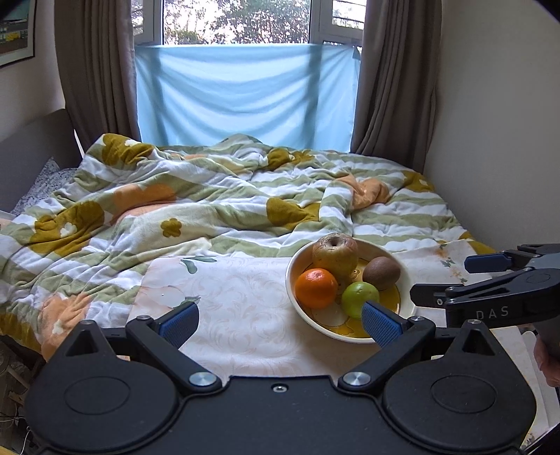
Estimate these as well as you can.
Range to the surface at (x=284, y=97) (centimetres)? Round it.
133
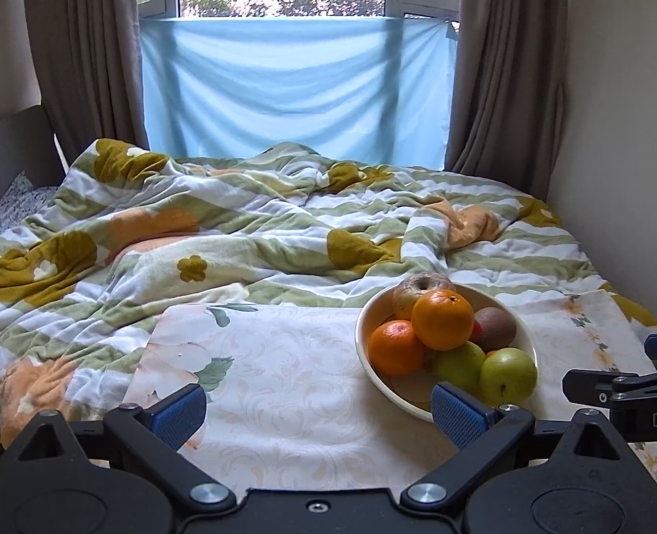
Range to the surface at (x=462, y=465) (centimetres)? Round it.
7
